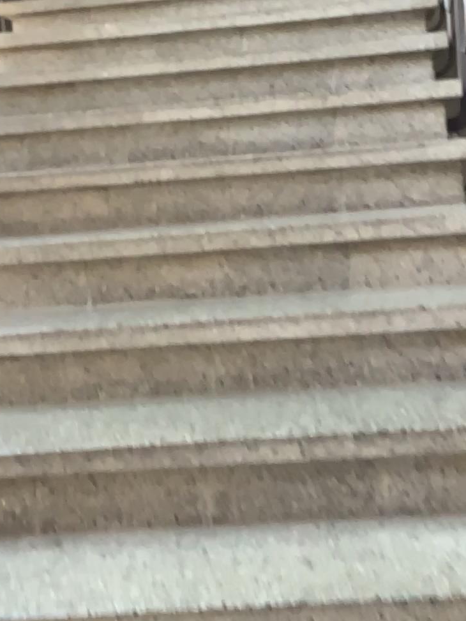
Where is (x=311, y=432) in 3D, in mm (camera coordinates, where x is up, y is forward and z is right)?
(-210, 1812, 135)

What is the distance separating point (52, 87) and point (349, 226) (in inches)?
47.3

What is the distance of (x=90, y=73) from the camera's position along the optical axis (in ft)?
10.6

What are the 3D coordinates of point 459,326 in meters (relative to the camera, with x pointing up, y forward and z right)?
(-0.03, 2.14, 0.46)

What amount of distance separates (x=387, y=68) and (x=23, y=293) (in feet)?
4.65

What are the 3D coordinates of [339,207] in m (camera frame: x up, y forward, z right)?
(0.26, 2.55, 0.26)

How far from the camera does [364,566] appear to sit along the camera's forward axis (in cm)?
163

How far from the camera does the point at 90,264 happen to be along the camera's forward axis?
2418 millimetres

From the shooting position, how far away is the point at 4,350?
2117mm

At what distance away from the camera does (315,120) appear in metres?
2.88

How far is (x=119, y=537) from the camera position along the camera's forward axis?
5.89 feet

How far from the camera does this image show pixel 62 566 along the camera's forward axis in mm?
1719

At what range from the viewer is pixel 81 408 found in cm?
197

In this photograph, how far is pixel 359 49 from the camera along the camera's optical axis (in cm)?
322
